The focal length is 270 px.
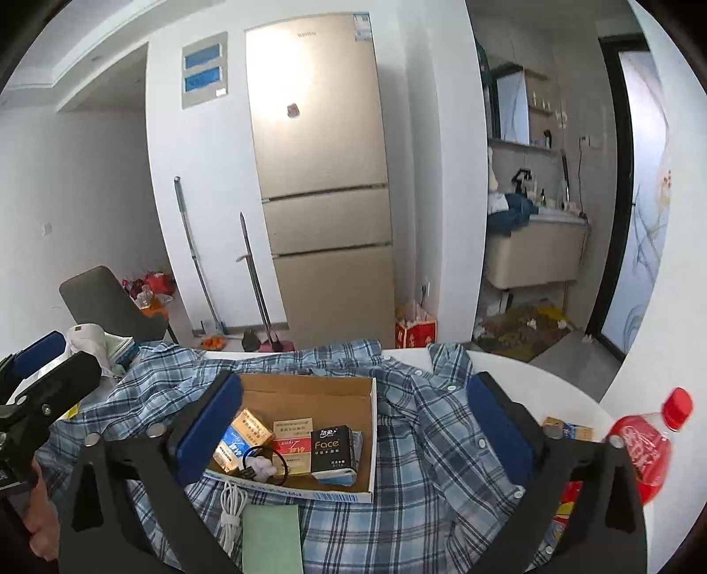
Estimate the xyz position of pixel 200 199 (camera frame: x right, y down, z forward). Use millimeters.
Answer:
(-957, -601, 1441)

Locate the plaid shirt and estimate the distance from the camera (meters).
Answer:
(424,442), 0.301 meters

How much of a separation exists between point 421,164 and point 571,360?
1.506m

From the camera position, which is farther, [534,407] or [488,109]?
[488,109]

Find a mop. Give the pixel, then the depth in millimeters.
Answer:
[195,256], 1590 millimeters

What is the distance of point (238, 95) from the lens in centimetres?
116.6

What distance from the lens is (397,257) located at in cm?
172.9

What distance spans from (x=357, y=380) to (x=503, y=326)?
166.1 cm

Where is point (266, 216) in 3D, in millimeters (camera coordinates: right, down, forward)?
(-355, -325, 1051)

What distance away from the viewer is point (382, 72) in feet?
3.897

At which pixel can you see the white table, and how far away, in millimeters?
(553, 398), 334 millimeters

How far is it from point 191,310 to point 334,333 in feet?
3.997

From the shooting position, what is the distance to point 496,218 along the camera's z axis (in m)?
1.164

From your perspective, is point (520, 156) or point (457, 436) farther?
point (520, 156)

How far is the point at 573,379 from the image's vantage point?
112.6 centimetres

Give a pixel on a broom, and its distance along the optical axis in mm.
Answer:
(256,283), 1377 mm

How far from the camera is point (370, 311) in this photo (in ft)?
4.177

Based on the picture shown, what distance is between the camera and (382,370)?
0.414 meters

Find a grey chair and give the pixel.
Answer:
(106, 305)

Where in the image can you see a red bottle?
(645,442)

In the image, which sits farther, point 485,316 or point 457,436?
point 485,316

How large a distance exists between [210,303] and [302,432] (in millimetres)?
1714

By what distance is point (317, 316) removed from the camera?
1277mm
